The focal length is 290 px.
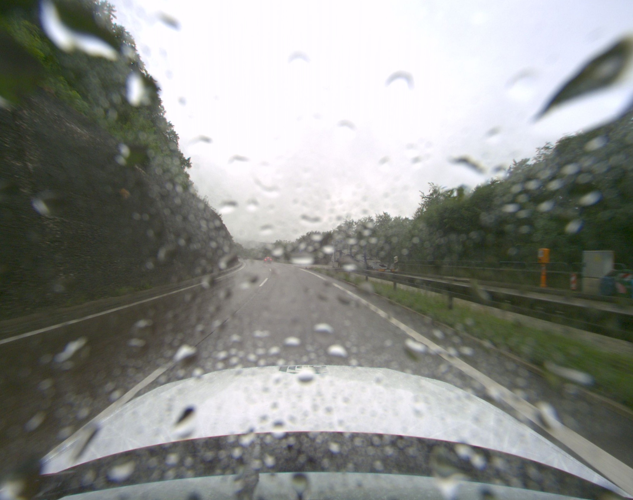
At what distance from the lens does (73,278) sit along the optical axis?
30.4ft

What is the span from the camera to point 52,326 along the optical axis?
661 cm

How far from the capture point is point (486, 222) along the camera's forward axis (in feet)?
87.8

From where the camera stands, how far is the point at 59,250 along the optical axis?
29.7 feet

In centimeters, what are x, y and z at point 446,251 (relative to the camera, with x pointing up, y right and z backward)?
(-21, 1383, -3201)

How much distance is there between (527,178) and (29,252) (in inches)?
1464

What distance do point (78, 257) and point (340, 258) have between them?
34.2 m

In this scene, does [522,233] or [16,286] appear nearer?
[16,286]

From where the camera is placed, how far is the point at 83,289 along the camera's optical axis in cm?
958

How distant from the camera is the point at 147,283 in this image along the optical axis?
13720 mm

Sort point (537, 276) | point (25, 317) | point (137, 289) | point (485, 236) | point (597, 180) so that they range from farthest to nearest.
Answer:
1. point (485, 236)
2. point (597, 180)
3. point (537, 276)
4. point (137, 289)
5. point (25, 317)

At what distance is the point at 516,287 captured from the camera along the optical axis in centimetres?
1445

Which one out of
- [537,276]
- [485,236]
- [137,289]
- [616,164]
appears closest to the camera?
[137,289]

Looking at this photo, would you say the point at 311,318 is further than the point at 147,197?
No

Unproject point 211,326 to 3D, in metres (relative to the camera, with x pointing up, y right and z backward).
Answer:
(-1.73, -2.41, -6.43)

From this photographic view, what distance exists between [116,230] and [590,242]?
2347 cm

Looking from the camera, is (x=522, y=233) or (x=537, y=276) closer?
(x=537, y=276)

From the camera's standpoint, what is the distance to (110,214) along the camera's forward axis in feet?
40.8

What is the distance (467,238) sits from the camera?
89.4 ft

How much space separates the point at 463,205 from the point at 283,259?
52538mm

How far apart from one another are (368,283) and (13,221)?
41.1ft

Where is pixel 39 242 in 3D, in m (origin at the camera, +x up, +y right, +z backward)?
(0.23, -8.55, -8.37)

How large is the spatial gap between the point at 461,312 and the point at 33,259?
11.6m
